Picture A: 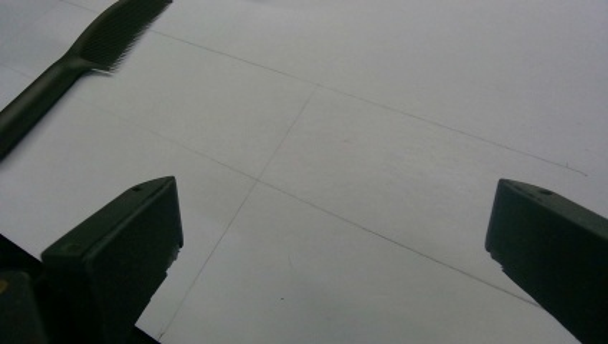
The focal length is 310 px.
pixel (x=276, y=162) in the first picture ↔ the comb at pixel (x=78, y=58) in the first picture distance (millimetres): 205
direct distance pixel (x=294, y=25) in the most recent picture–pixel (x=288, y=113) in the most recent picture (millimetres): 100
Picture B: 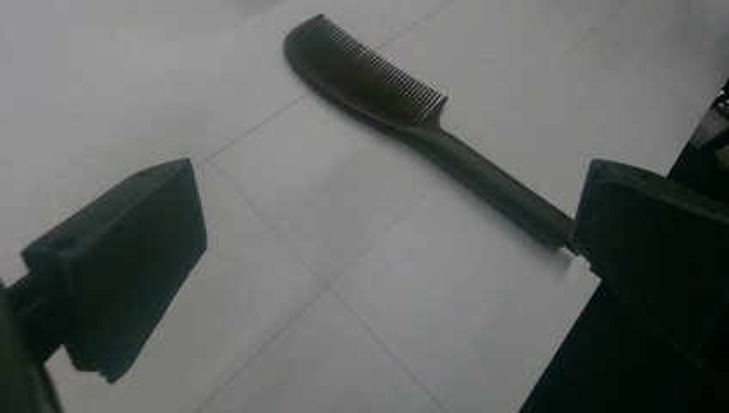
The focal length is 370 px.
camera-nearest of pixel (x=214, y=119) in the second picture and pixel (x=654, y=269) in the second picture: pixel (x=654, y=269) in the second picture
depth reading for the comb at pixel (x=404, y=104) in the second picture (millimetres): 230
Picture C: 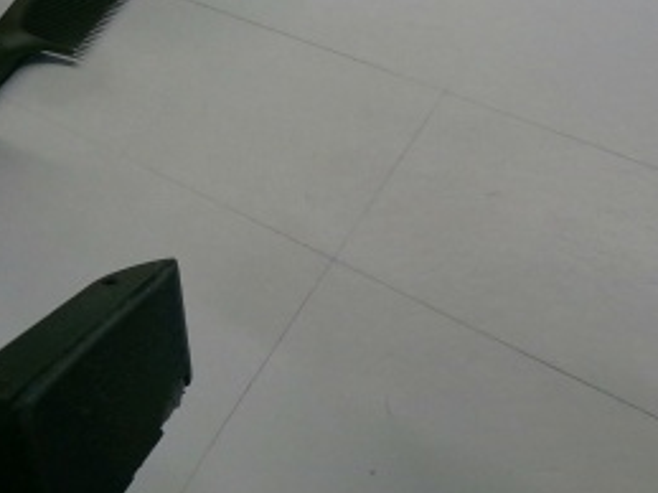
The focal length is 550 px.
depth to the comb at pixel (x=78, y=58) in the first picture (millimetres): 267
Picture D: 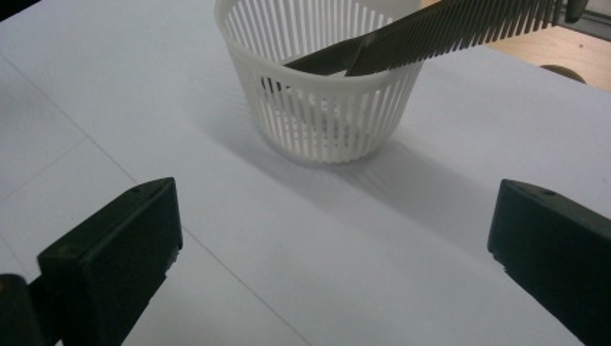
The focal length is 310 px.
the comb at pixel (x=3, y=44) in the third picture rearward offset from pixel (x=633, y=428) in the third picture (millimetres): 121
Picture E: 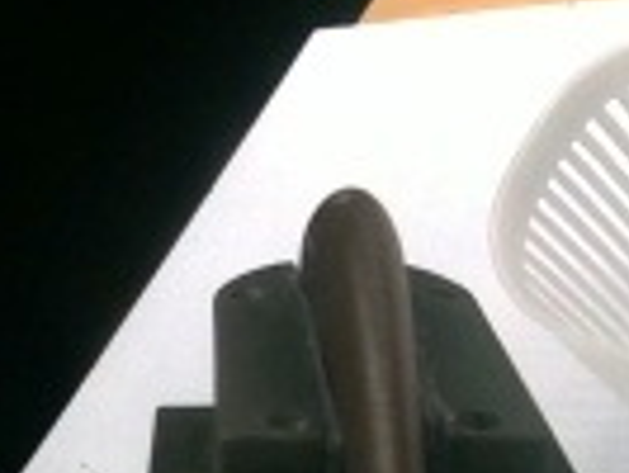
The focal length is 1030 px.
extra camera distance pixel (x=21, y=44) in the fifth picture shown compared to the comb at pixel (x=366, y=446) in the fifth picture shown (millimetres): 1120
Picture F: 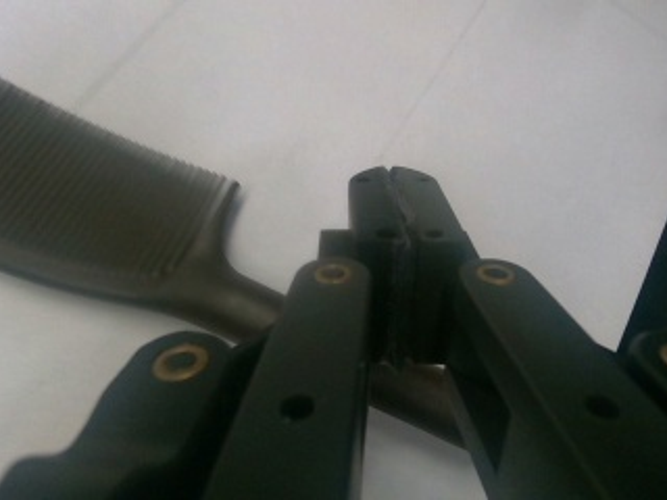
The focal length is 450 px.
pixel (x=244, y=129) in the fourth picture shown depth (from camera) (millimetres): 267
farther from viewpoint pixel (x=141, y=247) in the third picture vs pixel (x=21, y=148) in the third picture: pixel (x=21, y=148) in the third picture
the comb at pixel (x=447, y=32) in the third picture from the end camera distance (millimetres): 145
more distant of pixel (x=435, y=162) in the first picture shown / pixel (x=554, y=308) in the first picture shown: pixel (x=435, y=162) in the first picture shown
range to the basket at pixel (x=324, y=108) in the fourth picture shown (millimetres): 186
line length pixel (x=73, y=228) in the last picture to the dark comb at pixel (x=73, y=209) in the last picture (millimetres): 6
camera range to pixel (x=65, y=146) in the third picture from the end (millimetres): 273
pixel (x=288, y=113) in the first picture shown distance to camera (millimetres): 236
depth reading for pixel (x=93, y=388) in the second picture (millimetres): 152
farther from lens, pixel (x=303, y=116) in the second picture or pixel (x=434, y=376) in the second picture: pixel (x=303, y=116) in the second picture
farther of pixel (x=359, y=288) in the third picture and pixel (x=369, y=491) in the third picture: pixel (x=359, y=288) in the third picture
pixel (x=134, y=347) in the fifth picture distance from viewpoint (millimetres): 563
